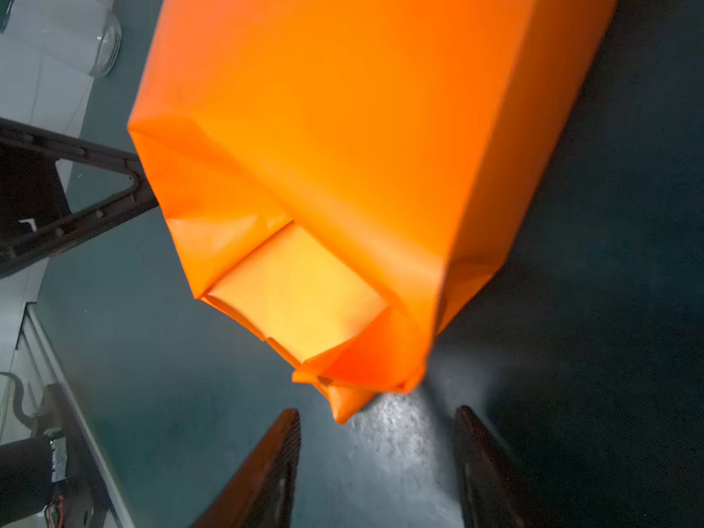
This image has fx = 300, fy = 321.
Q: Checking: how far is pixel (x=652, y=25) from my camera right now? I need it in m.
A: 0.084 m
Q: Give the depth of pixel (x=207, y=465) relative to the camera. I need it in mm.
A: 195 mm
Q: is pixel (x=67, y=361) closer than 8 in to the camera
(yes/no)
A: no
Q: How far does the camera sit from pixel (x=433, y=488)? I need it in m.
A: 0.110 m
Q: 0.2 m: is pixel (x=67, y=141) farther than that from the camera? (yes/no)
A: no
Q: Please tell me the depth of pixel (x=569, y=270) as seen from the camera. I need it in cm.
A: 9.1 cm
